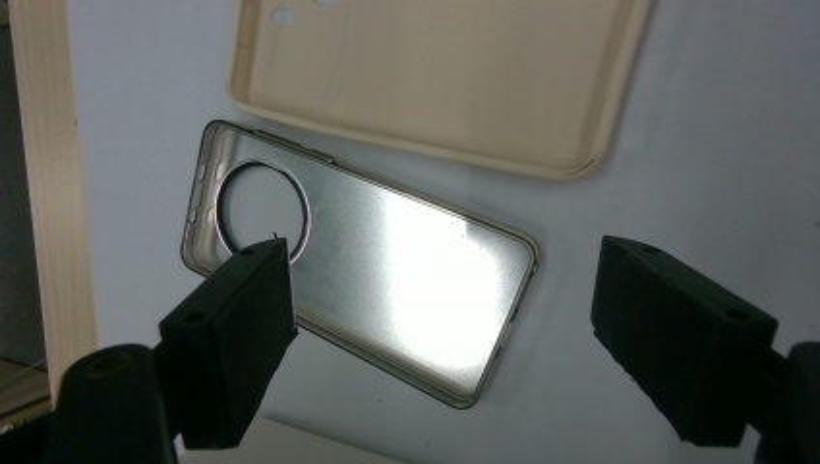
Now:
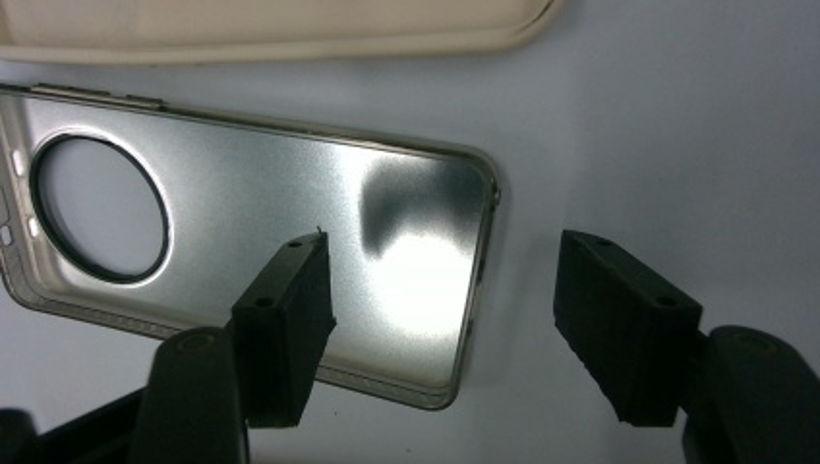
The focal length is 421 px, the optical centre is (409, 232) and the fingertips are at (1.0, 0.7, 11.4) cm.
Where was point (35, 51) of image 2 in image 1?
[261, 110]
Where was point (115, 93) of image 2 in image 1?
[304, 146]
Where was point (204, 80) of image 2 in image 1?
[364, 151]
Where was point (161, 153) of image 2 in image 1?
[319, 190]
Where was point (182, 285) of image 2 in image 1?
[300, 278]
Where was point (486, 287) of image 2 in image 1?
[516, 326]
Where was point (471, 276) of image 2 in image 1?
[506, 316]
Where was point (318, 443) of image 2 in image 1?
[358, 424]
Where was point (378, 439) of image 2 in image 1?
[407, 428]
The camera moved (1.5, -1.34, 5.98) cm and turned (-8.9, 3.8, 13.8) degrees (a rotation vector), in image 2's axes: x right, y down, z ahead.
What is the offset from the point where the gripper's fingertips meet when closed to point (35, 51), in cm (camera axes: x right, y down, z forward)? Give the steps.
Same point in image 1: (261, 110)
Lens distortion: small
Without the rotation = (261, 110) rotated by (8.9, -3.8, -13.8) degrees = (185, 78)
Disparity in x = 185 - 35 = 150 px
Pixels from centre = 185 - 409 = -224 px
Depth = (focal length * move right - pixels from centre * move ahead) / disparity = (421 * 1.5 - (-224) * 5.98) / 150 = (631.5 - (-1339.52)) / 150 = 1971.02 / 150 = 13.1 cm
Right of the camera = (x - centre x) * depth / focal length = (35 - 409) * 13.1 / 421 = -11.6 cm
Down from the camera = (y - centre y) * depth / focal length = (51 - 232) * 13.1 / 421 = -5.6 cm
Offset = (right, down, depth) - fingertips = (-11.6, -5.6, 13.1) - (1.0, 0.7, 11.4) = (-12.6, -6.3, 1.7) cm
Would closing now pinch that exact spot? no
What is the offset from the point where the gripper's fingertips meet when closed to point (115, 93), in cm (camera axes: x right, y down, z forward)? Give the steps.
Same point in image 1: (304, 146)
Lens distortion: small
Without the rotation = (304, 146) rotated by (8.9, -3.8, -13.8) degrees = (242, 106)
Disparity in x = 242 - 115 = 127 px
Pixels from centre = 242 - 409 = -167 px
Depth = (focal length * move right - pixels from centre * move ahead) / disparity = (421 * 1.5 - (-167) * 5.98) / 127 = (631.5 - (-998.66)) / 127 = 1630.16 / 127 = 12.8 cm
Right of the camera = (x - centre x) * depth / focal length = (115 - 409) * 12.8 / 421 = -8.9 cm
Down from the camera = (y - centre y) * depth / focal length = (93 - 232) * 12.8 / 421 = -4.2 cm
Offset = (right, down, depth) - fingertips = (-8.9, -4.2, 12.8) - (1.0, 0.7, 11.4) = (-9.9, -4.9, 1.4) cm
Would closing now pinch that exact spot? no
